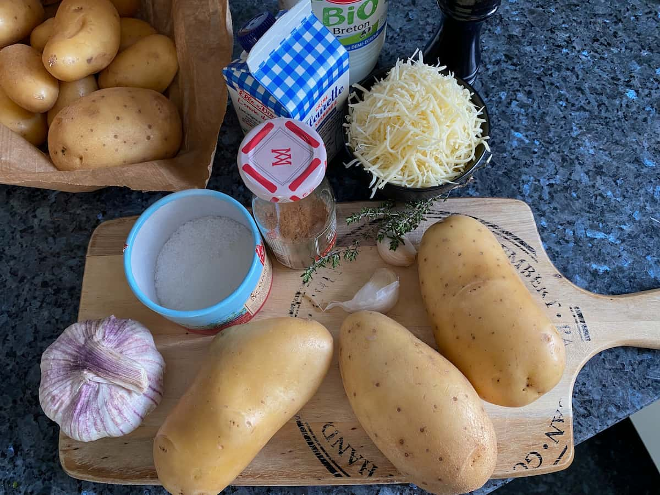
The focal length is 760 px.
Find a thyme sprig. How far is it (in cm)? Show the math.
Position in the image: (382, 227)
Endpoints: (300, 275), (439, 197)
Size in pixels = √((439 - 300)² + (275 - 197)²) = 159 px
Physical size ≈ 10.5 cm
Distance = focal length × physical size / size in pixels = 760 × 10.5 / 159 = 50.2 cm
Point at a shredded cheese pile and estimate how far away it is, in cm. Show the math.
Position in the image: (413, 126)
Endpoints: (347, 137), (482, 119)
Size in pixels = √((482 - 347)² + (137 - 119)²) = 136 px
Physical size ≈ 8.5 cm
Distance = focal length × physical size / size in pixels = 760 × 8.5 / 136 = 47.5 cm
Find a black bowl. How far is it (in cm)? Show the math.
Position in the image: (422, 191)
Endpoints: (342, 132), (484, 164)
Size in pixels = √((484 - 342)² + (164 - 132)²) = 146 px
Physical size ≈ 9.4 cm
Distance = focal length × physical size / size in pixels = 760 × 9.4 / 146 = 48.9 cm
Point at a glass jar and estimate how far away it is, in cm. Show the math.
Position in the image: (289, 189)
Endpoints: (271, 119), (307, 266)
Size in pixels = √((307 - 271)² + (266 - 119)²) = 151 px
Physical size ≈ 8.4 cm
Distance = focal length × physical size / size in pixels = 760 × 8.4 / 151 = 42.3 cm
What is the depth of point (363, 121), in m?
0.483
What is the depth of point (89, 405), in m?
0.438
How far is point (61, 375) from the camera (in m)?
0.442
